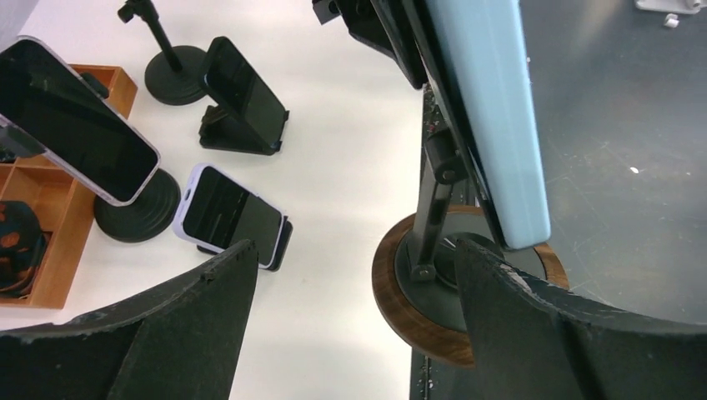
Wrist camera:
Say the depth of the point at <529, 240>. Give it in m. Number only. 0.101
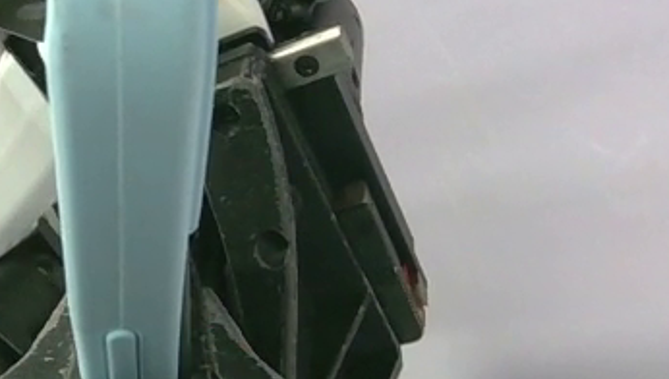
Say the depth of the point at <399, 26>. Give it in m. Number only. 0.647
